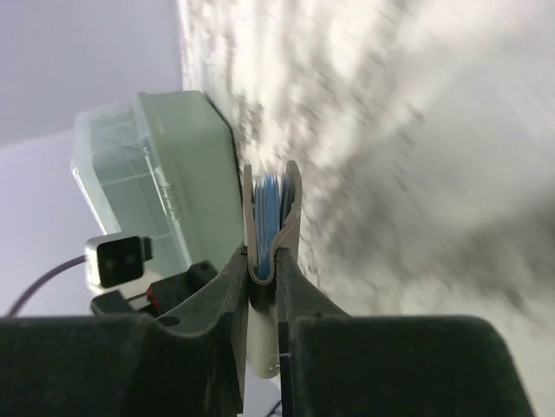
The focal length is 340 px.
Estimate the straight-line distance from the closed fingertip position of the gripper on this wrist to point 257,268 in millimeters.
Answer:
13

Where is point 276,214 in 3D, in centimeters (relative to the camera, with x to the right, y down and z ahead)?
(-0.2, 0.1, 15.2)

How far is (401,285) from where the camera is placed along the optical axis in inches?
7.98

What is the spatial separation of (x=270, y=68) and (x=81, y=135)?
31.7 centimetres

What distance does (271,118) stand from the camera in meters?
0.327

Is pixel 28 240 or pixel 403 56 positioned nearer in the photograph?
pixel 403 56

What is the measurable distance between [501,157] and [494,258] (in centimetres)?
4.1

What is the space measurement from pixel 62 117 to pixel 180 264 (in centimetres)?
51.1

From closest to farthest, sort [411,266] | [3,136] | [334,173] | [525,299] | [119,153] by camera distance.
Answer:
[525,299] → [411,266] → [334,173] → [119,153] → [3,136]

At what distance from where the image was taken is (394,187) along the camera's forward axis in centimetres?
18.2

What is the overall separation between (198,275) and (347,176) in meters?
0.170

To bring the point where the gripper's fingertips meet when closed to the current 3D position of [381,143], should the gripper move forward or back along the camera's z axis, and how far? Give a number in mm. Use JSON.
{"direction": "forward", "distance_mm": 32}

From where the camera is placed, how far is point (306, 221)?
1.046 feet

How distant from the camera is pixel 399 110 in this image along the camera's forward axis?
0.529ft

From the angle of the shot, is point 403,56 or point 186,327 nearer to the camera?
point 186,327

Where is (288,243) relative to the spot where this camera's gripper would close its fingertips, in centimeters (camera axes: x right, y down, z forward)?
(0.9, -0.5, 0.3)

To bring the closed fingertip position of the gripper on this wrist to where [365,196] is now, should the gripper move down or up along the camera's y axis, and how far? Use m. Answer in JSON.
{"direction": "up", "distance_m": 0.028}

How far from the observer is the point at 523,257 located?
123mm

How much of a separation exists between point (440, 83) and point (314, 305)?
0.106 m

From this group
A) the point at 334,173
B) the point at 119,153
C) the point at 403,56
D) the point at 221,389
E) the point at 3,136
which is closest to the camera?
the point at 221,389

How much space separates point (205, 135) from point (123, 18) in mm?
324

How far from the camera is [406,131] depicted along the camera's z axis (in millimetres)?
161

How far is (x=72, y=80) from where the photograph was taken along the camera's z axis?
0.691m

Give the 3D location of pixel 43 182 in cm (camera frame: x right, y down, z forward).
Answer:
(-57.6, -7.0, 81.8)

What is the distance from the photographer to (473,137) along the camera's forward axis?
12.8 centimetres

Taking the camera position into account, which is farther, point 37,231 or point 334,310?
point 37,231

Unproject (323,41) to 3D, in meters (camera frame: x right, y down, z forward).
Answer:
(0.026, -0.103, 0.205)
